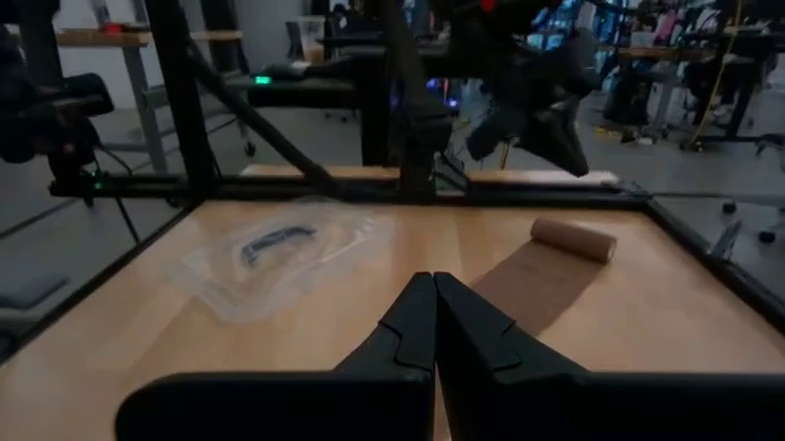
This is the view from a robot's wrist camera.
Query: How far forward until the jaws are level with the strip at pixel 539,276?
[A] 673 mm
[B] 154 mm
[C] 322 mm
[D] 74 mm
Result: C
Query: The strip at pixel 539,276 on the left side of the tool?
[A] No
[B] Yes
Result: A
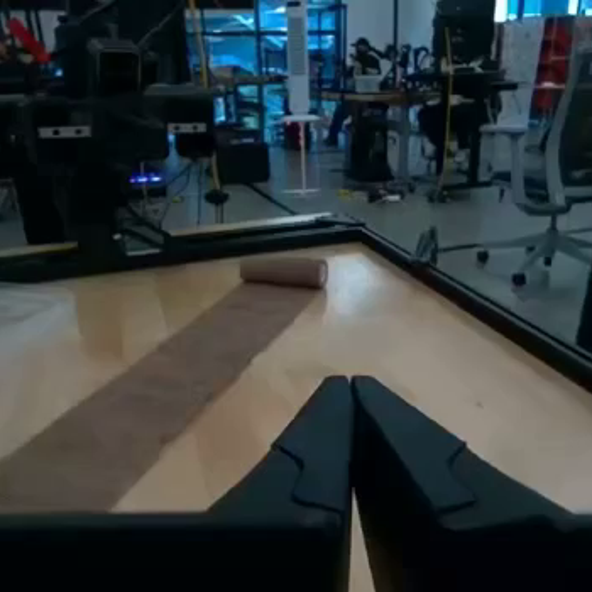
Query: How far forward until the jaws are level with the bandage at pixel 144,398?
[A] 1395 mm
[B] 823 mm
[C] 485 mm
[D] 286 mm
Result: D
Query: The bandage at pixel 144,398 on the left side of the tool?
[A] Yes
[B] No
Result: A
